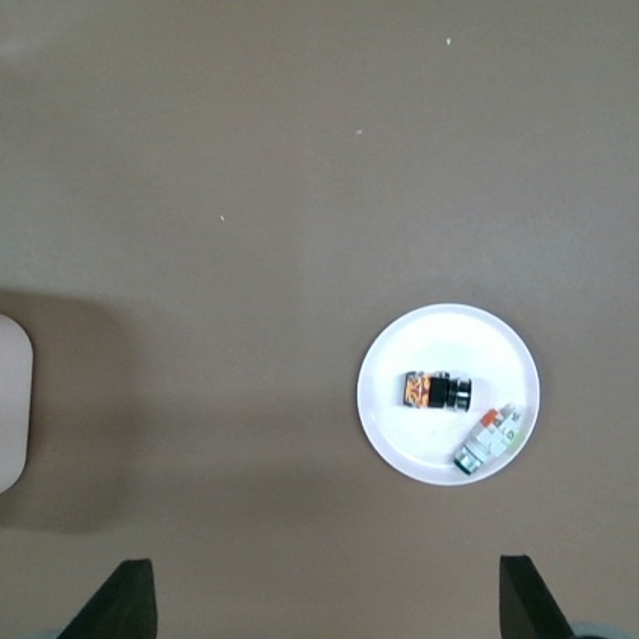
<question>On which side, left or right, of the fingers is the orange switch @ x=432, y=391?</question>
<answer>Right for the orange switch @ x=432, y=391.</answer>
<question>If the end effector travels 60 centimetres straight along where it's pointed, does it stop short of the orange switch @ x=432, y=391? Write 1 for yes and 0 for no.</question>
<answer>0</answer>
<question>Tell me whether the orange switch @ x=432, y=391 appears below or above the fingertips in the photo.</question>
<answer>In the photo, the orange switch @ x=432, y=391 is above the fingertips.</answer>
